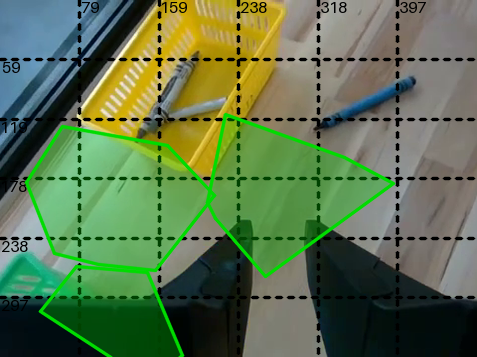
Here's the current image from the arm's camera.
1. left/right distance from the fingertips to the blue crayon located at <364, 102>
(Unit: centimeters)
Right by 8.1 centimetres
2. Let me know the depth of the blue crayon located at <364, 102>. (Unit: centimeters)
26.2 centimetres
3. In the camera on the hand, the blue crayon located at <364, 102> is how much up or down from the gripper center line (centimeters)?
Up by 2.6 centimetres
